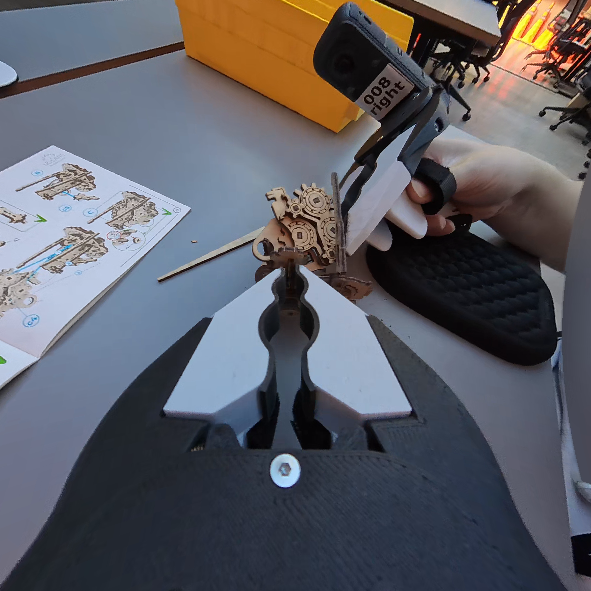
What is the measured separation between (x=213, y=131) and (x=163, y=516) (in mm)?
354

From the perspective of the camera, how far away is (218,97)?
0.34 m

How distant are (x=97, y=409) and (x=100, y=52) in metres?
0.46

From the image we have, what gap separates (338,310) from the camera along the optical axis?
9.9 centimetres

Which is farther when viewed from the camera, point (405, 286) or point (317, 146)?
point (317, 146)

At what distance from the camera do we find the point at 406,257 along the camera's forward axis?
0.24 metres

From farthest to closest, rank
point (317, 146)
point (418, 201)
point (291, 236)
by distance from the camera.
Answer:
1. point (317, 146)
2. point (418, 201)
3. point (291, 236)

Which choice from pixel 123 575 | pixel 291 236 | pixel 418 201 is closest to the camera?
pixel 123 575

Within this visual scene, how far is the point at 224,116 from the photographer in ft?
1.05

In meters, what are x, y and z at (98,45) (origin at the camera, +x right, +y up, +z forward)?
(-0.267, 0.341, 0.339)

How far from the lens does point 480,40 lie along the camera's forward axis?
3.566ft

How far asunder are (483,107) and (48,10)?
403.8 centimetres

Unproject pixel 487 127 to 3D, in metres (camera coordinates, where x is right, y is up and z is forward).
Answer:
(1.994, 1.755, 2.651)

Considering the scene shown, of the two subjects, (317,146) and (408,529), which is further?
(317,146)

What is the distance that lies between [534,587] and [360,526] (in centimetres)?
2.7

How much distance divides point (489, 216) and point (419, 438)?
267 millimetres

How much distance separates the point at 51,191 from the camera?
0.21 m

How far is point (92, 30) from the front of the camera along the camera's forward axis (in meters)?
0.36

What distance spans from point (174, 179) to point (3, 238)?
13.3 centimetres

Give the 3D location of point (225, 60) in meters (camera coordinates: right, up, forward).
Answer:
(-0.099, 0.334, 0.357)

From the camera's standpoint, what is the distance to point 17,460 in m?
0.13

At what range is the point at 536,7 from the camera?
4042mm

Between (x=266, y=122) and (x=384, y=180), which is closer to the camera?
(x=384, y=180)
